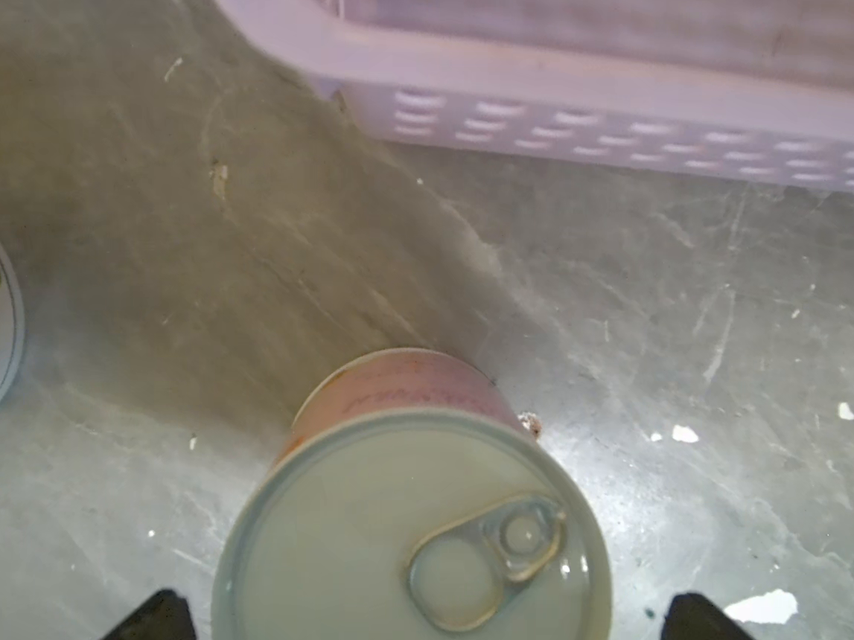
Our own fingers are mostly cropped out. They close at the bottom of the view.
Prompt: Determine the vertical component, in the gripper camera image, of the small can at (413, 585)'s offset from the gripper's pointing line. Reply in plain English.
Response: For the arm to point straight at the small can at (413, 585), its up/down shift in the gripper's own frame is 0.5 cm up.

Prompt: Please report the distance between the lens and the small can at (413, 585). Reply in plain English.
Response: The distance from the camera to the small can at (413, 585) is 9.6 cm.

